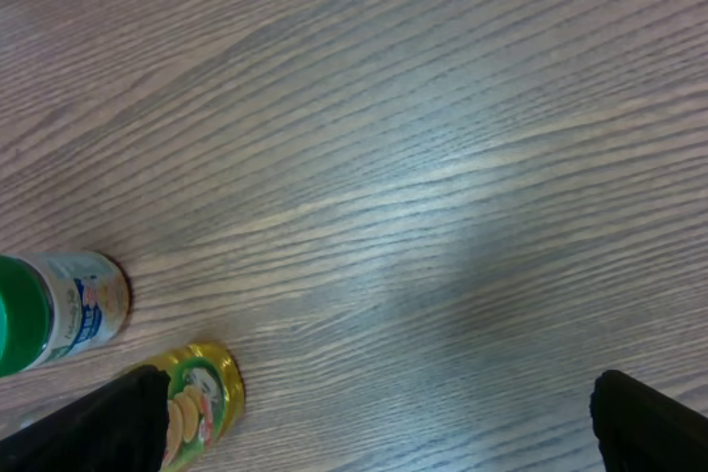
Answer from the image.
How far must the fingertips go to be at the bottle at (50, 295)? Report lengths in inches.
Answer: about 9.0 in
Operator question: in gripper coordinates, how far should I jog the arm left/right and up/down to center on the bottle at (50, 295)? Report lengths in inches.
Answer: left: 7.3 in / down: 2.2 in
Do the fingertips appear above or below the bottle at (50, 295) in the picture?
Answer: below
